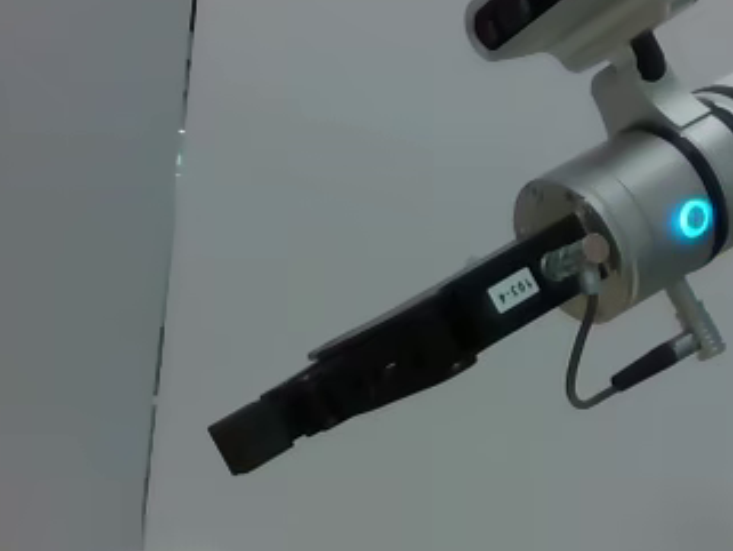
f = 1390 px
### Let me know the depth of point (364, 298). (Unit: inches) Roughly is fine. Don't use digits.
Thirty-four inches

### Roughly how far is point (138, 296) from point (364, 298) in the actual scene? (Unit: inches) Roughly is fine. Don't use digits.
Six inches

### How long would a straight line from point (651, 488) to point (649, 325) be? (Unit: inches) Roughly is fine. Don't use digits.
Four inches

